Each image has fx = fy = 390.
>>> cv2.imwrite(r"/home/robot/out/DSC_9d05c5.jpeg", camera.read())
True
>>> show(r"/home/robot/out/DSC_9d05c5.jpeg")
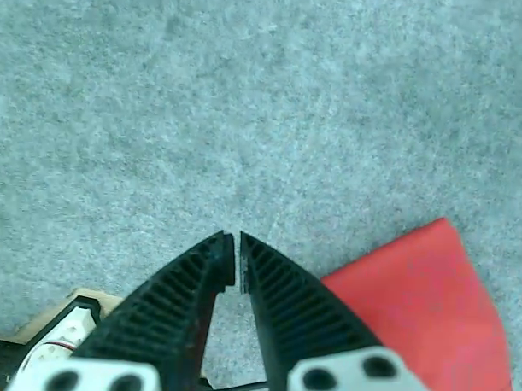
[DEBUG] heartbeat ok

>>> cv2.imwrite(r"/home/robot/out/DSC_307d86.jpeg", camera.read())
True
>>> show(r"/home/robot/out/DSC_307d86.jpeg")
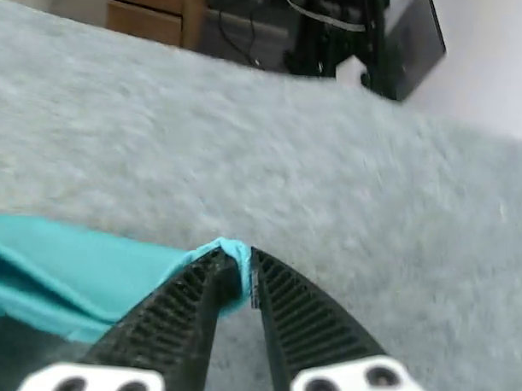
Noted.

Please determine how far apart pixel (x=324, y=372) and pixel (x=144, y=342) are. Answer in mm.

40

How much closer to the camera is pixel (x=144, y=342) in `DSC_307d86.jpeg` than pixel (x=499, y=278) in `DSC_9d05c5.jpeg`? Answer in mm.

199

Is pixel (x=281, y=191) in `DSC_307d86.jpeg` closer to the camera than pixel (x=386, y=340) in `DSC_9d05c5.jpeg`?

Yes.

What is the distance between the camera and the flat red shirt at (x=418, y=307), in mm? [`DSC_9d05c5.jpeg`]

274

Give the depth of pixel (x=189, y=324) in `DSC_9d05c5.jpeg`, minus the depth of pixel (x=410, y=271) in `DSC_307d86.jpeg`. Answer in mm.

-98

